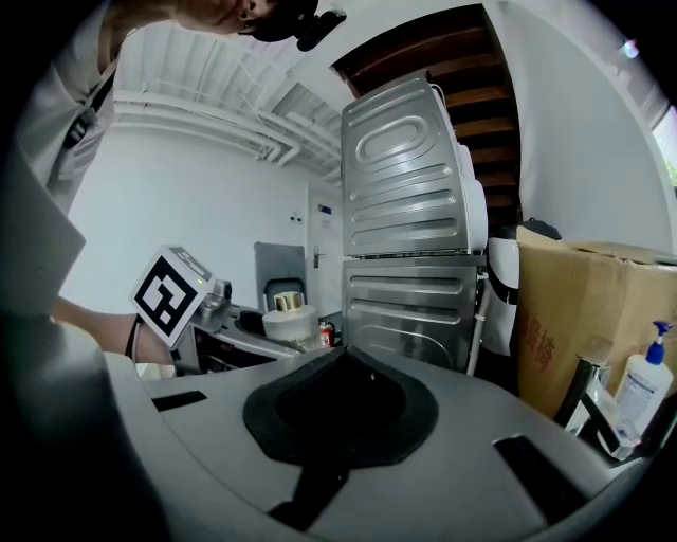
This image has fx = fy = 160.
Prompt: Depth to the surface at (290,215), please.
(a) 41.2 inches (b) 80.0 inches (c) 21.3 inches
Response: b

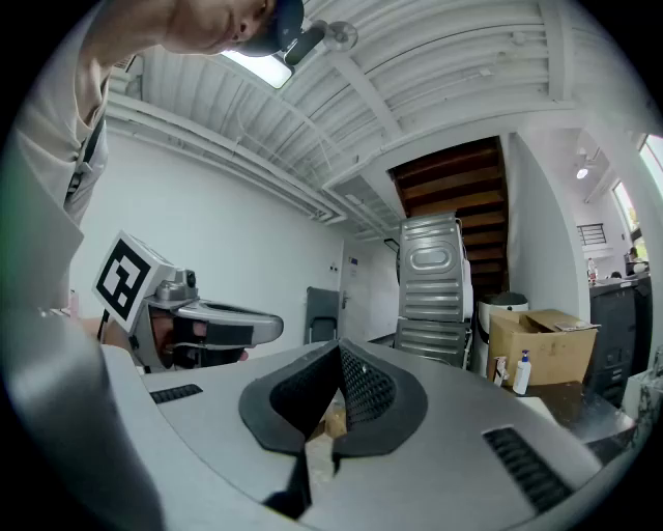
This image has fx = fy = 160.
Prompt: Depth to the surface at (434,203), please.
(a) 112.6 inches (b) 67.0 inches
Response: b

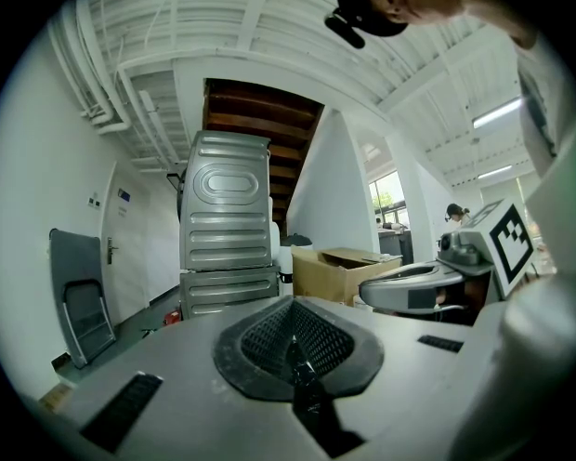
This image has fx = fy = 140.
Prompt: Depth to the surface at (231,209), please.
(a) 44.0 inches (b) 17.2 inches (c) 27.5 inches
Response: c

